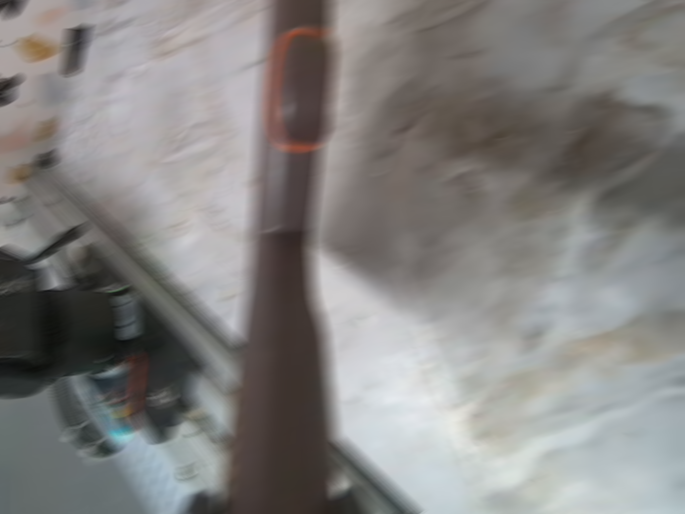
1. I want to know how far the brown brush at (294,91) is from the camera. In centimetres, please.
Approx. 13.6 centimetres
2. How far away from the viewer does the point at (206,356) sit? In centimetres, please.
Approx. 36.8 centimetres
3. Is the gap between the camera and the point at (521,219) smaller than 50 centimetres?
Yes
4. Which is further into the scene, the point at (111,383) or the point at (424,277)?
The point at (111,383)
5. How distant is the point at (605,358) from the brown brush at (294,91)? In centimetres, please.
Approx. 16.1 centimetres
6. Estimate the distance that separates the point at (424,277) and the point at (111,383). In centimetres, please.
Approx. 29.6 centimetres
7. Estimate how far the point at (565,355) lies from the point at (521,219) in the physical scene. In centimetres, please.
Approx. 5.5 centimetres
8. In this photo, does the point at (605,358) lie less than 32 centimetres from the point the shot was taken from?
Yes
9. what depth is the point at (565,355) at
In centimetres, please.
Approx. 23.1 centimetres
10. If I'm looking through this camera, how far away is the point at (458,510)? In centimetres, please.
Approx. 25.4 centimetres
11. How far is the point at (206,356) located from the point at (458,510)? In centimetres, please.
Approx. 19.0 centimetres
